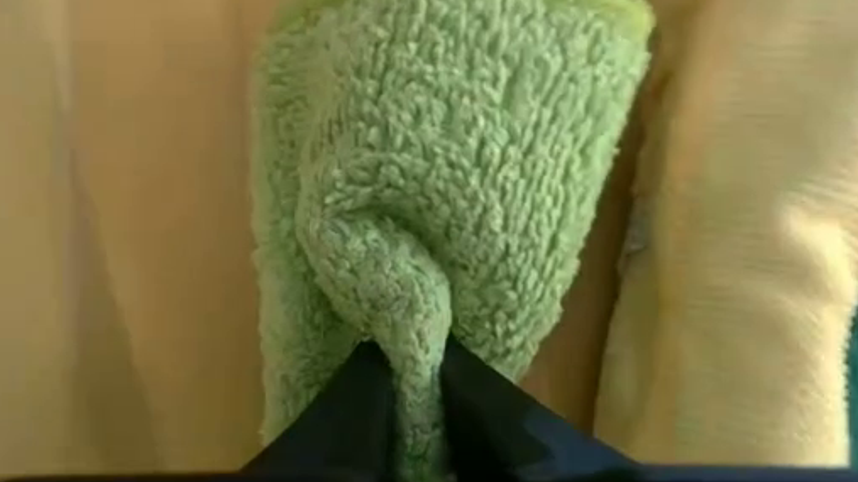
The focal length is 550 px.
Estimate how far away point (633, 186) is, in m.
0.132
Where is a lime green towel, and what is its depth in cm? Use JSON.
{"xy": [444, 180], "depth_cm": 9.1}
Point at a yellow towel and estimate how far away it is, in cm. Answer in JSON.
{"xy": [757, 249], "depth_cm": 10.2}
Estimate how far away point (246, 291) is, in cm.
12.6
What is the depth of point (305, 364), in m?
0.101
